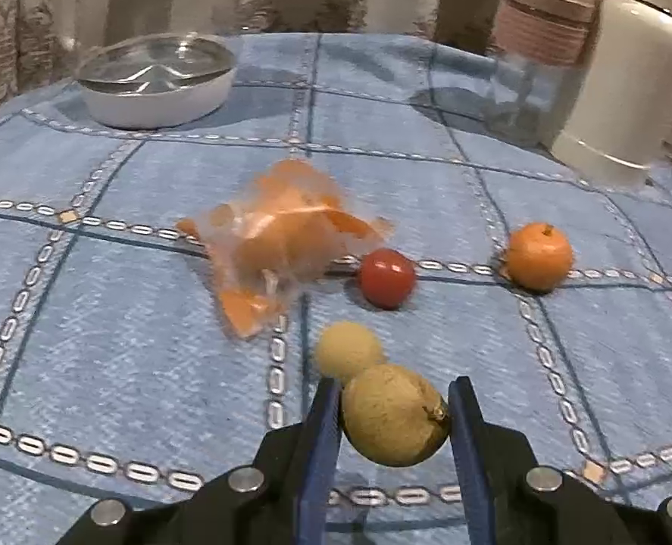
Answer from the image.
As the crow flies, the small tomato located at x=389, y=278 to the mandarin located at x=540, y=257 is 0.088 m.
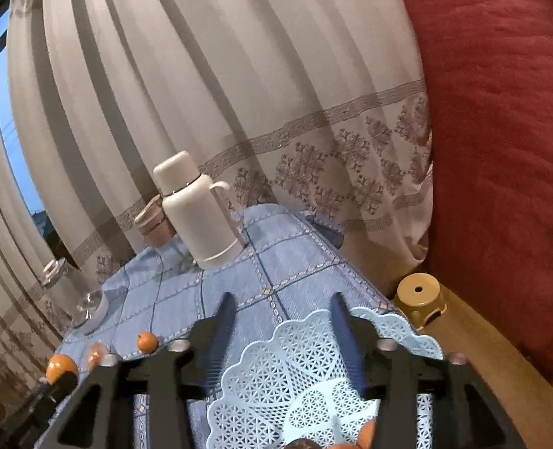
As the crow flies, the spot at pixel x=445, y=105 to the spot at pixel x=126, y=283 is 1.254 m.
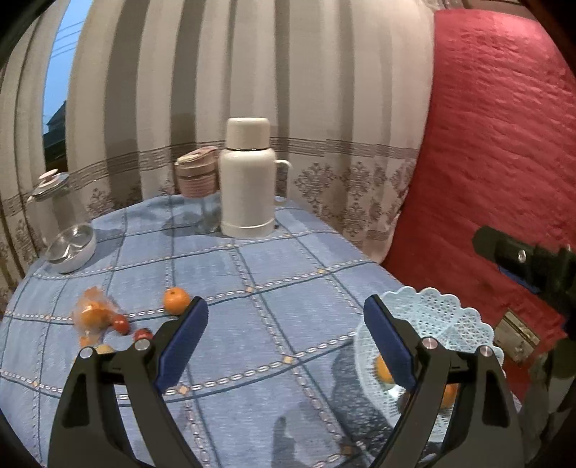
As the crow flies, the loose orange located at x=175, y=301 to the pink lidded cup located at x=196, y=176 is 0.244 m.
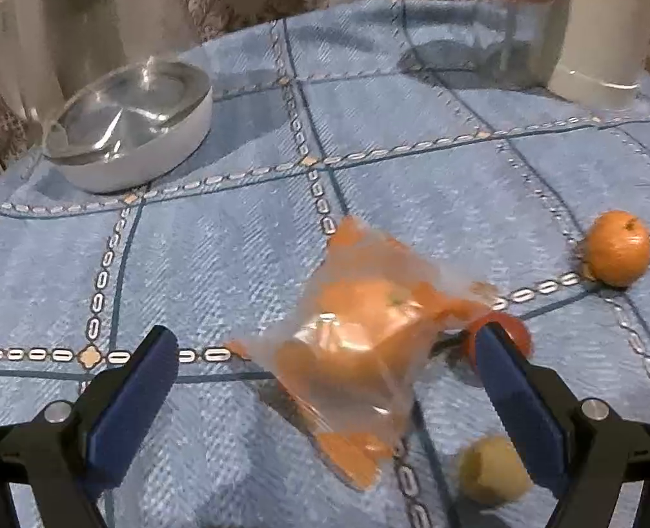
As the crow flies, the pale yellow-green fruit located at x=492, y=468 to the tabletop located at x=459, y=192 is 0.158 m.
